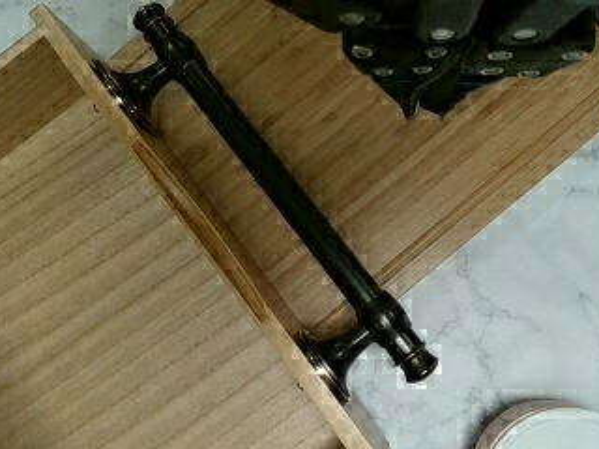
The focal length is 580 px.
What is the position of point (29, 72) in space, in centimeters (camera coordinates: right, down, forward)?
(-18.4, -10.4, 39.6)

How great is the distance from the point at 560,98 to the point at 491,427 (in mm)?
248

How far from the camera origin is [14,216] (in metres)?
0.458

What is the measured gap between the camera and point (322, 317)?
0.430 metres

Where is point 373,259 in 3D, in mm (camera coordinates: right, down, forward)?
(55, 26, 432)

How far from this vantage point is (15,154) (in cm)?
46.0

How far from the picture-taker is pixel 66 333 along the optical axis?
1.467 ft

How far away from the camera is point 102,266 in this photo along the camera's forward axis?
0.448 m

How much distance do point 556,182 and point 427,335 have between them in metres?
0.153

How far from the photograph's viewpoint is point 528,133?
16.97 inches

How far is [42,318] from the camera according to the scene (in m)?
0.450

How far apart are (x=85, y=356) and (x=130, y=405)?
0.166 ft

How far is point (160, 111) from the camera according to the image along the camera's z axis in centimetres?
45.6

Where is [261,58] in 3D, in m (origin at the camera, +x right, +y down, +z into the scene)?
(-0.030, -0.130, 0.454)

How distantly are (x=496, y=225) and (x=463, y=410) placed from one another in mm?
141

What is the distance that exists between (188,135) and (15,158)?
5.42 inches

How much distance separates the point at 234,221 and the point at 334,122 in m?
0.108

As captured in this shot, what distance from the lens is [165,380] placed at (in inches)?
17.22
